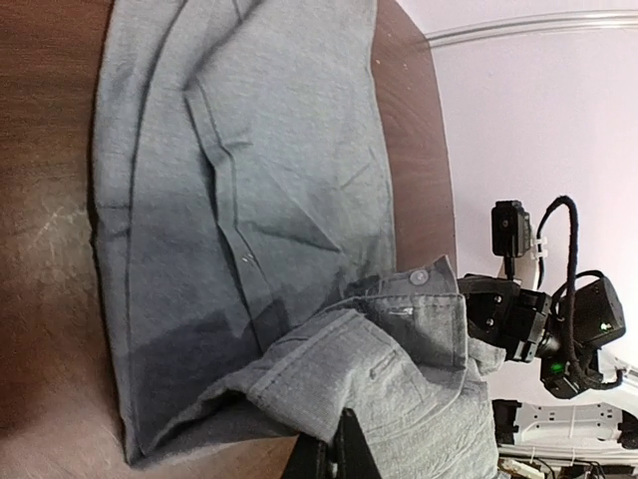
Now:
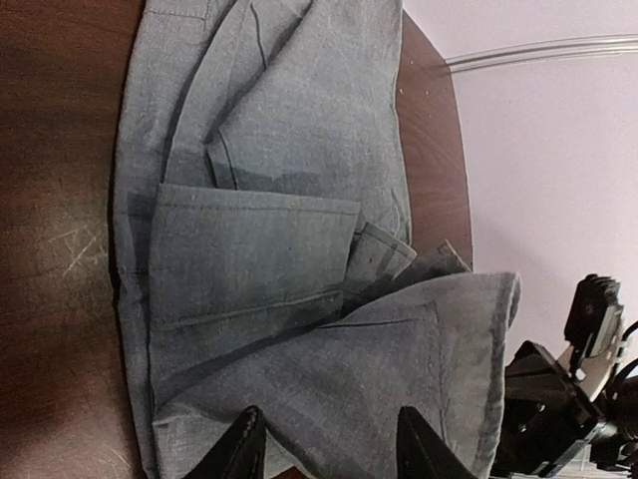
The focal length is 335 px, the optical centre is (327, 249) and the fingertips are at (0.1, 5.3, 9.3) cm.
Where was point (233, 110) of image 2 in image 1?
[210, 58]
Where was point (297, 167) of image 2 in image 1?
[273, 115]
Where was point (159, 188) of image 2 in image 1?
[138, 127]
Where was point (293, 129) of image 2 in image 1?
[269, 79]
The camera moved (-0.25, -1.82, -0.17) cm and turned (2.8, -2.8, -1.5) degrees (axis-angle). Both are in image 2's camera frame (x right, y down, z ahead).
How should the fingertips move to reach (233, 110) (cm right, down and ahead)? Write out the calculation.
In image 1: (210, 58)
Lens distortion: too large to triangulate
Depth ≈ 13.8 cm
Right of the camera ≈ -4.2 cm
Down from the camera ≈ -6.3 cm
Offset = (right, down, depth) - fingertips = (-4.2, -6.3, 13.8) - (0.1, 5.3, 9.3) = (-4.3, -11.6, 4.5) cm
Is that point where the fingertips would close? no
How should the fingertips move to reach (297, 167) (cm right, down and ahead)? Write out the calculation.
In image 1: (273, 115)
Lens distortion: too large to triangulate
Depth ≈ 17.8 cm
Right of the camera = (x - centre x) * depth / focal length = (297 - 327) * 17.8 / 335 = -1.6 cm
Down from the camera = (y - centre y) * depth / focal length = (167 - 249) * 17.8 / 335 = -4.4 cm
Offset = (right, down, depth) - fingertips = (-1.6, -4.4, 17.8) - (0.1, 5.3, 9.3) = (-1.7, -9.7, 8.5) cm
Is that point where the fingertips would close? no
